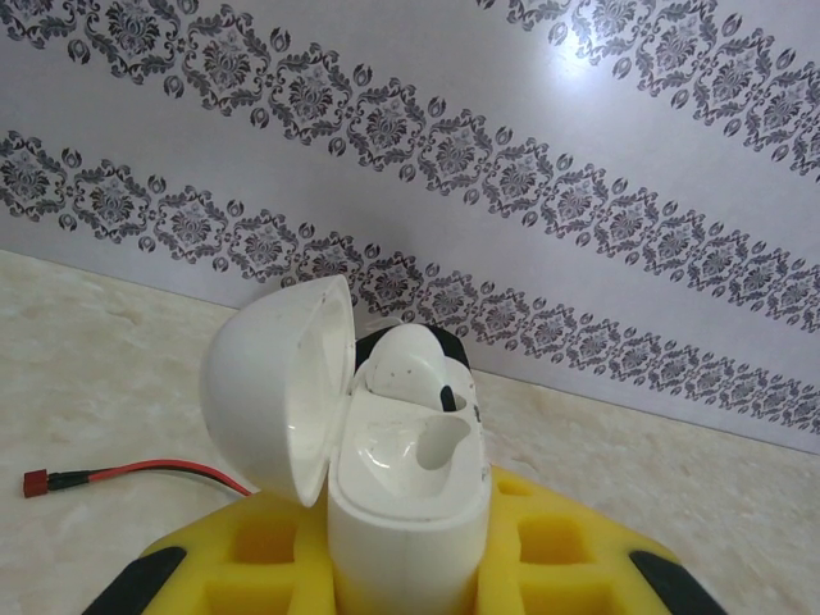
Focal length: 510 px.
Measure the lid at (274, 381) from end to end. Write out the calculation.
Physical span ≈ 3.0 cm
Edge pixels: (248, 478), (300, 285)
Span in pixels = √((300 − 248)² + (478 − 285)²) = 200 px
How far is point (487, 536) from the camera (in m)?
0.064
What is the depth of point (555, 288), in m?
0.496
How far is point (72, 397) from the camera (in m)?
0.333
